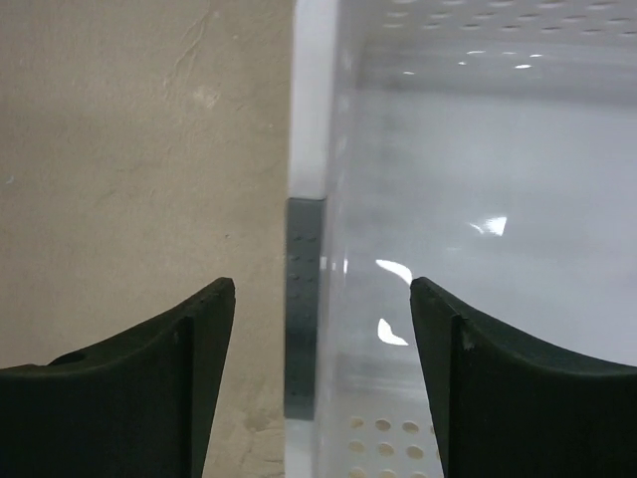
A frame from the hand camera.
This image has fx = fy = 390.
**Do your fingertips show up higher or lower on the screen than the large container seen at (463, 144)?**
lower

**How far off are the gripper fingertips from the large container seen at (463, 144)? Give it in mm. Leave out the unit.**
96

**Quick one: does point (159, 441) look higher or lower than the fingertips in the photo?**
lower

